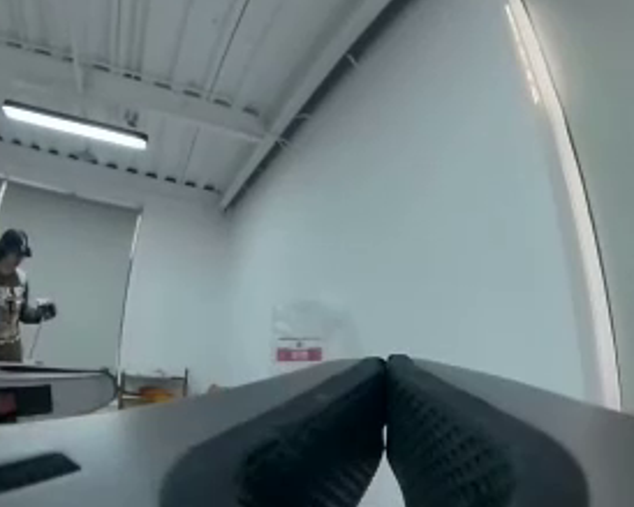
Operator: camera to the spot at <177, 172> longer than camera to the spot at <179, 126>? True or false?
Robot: true
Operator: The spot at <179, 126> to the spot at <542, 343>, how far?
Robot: From the spot at <179, 126> to the spot at <542, 343> it is 3.44 m.
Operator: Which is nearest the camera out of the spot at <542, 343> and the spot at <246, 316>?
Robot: Of the spot at <542, 343> and the spot at <246, 316>, the camera is closer to the spot at <542, 343>.
